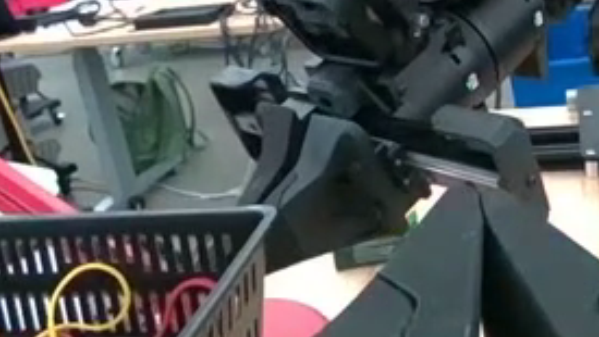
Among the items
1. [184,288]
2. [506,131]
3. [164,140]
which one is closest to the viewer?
[506,131]

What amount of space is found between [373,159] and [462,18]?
3.43 inches

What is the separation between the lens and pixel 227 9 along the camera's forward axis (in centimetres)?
224.9

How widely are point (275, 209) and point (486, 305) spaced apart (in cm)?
18.4

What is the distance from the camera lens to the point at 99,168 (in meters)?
3.201

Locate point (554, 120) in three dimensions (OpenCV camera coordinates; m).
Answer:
(0.292, -0.054, 0.774)

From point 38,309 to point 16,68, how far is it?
2.806 meters

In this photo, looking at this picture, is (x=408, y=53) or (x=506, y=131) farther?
(x=408, y=53)

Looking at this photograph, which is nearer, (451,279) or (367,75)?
(451,279)

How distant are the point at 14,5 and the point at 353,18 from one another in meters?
2.514

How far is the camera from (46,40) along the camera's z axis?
232.6 centimetres

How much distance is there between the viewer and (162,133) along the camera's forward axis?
3270 mm

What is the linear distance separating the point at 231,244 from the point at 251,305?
26mm

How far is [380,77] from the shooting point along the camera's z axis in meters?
0.285

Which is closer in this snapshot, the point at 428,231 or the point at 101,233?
the point at 428,231

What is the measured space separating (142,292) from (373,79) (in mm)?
122

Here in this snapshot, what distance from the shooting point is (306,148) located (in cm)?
28.9

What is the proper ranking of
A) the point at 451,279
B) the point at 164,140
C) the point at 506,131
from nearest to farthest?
the point at 451,279 < the point at 506,131 < the point at 164,140

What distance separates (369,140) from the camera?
10.77 inches

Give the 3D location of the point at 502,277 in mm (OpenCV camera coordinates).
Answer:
(24, 13, 83)

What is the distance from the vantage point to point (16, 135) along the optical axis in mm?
2787

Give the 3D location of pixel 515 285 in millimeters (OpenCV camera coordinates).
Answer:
(24, 13, 77)

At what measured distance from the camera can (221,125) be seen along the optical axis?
365.4 centimetres
